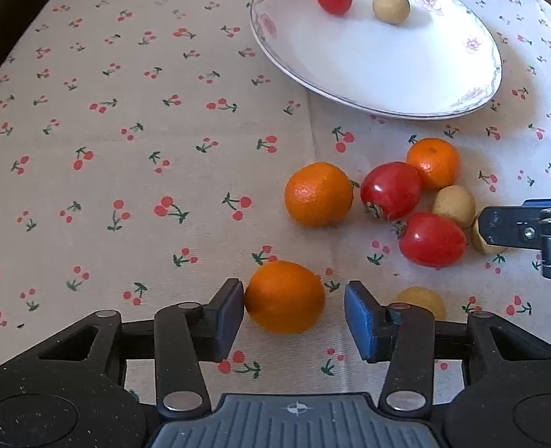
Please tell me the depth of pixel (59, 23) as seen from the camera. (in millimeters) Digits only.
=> 270
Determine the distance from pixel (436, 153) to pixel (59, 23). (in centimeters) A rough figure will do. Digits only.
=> 33
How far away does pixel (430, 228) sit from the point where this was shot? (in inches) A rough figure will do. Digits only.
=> 7
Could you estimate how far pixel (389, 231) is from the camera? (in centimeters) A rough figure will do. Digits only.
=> 20
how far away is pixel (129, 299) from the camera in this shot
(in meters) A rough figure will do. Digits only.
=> 0.18
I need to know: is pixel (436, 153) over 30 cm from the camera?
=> No
